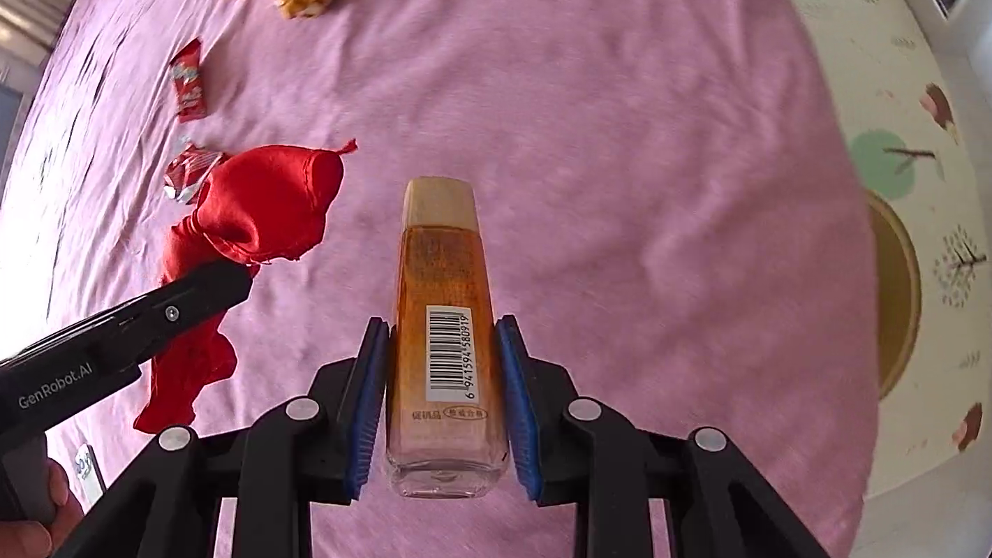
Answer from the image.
The width of the orange liquid bottle is 2.7 centimeters.
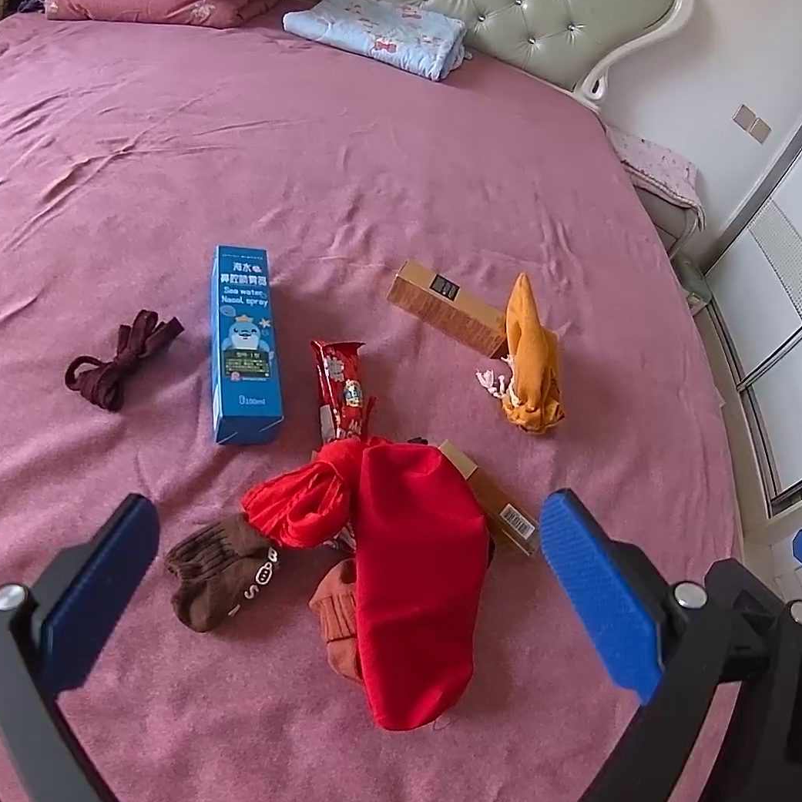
The width of the blue nasal-spray box is 5.0 centimeters.
